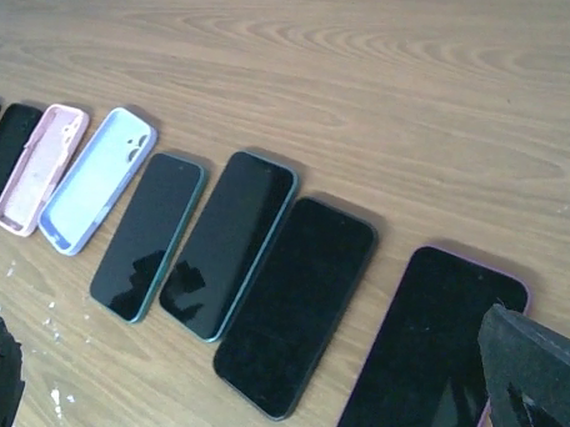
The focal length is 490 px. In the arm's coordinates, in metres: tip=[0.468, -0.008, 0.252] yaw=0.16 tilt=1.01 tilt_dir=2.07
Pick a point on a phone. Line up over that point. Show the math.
Phone: pixel (286, 319)
Going straight down, the gripper lands at: (443, 391)
Gap right in the picture ≈ -0.096 m
Gap up in the picture ≈ 0.050 m
Picture right, in the arm's axes = (cos(yaw), sin(yaw)) = (cos(0.16), sin(0.16)) = (0.987, 0.159)
Picture up, in the arm's axes = (-sin(yaw), cos(yaw)) = (-0.159, 0.987)
Move = gap right × picture right + gap up × picture up = -0.096 × (0.987, 0.159) + 0.050 × (-0.159, 0.987) = (-0.103, 0.034) m
Goal = tip + move = (0.468, -0.008) + (-0.103, 0.034) = (0.365, 0.026) m
Length of the move = √((-0.103)² + 0.034²) = 0.108 m
Lined up before the move (within 0.02 m)? 0.108 ≥ 0.02, so no
